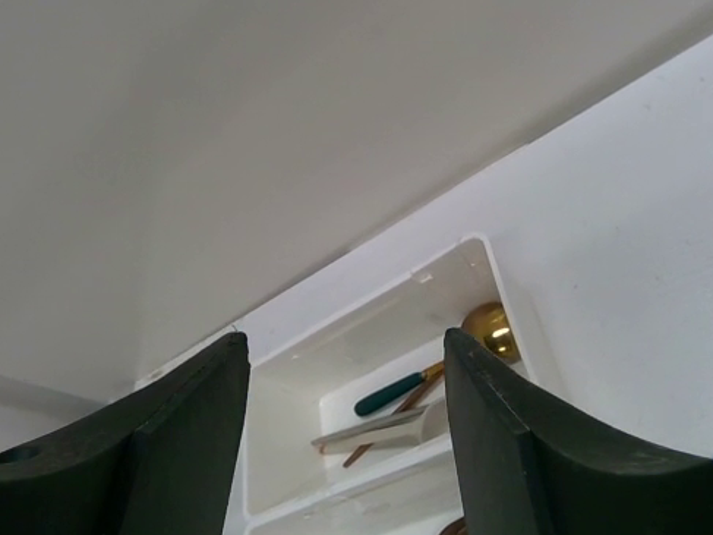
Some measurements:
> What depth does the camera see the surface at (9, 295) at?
About 668 millimeters.
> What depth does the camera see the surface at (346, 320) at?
About 487 millimeters.
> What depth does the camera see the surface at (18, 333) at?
About 731 millimeters.
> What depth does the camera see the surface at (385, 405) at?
About 525 millimeters.
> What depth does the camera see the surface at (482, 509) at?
About 100 millimeters.
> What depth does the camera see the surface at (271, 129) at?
About 514 millimeters.
